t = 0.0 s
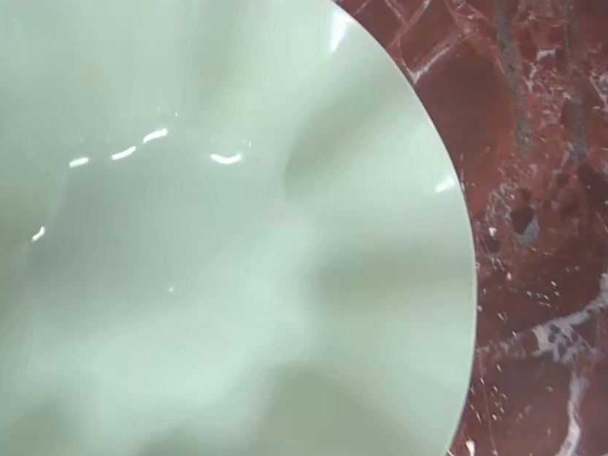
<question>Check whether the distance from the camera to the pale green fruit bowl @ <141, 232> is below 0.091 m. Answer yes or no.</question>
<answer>No</answer>
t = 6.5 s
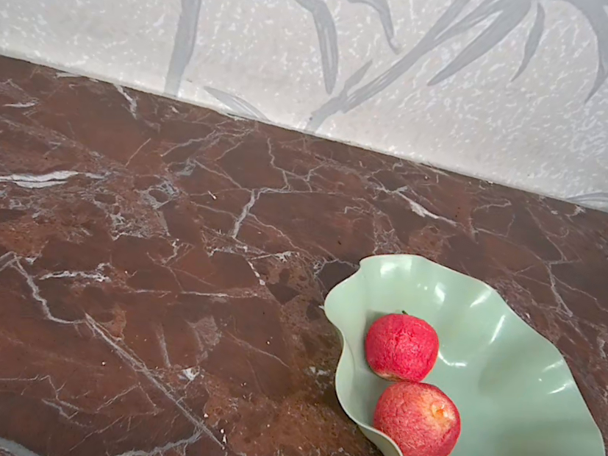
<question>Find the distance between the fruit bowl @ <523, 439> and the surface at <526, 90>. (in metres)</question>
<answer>Approximately 0.482 m</answer>
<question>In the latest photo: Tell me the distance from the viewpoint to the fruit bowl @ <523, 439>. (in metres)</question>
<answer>Approximately 0.435 m</answer>
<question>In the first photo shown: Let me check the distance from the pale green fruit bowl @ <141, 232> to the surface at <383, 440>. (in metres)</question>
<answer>Approximately 0.127 m</answer>
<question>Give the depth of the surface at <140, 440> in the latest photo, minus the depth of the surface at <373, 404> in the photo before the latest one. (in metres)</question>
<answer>0.109 m</answer>
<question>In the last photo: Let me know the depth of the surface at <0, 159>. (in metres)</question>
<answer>Approximately 0.424 m</answer>
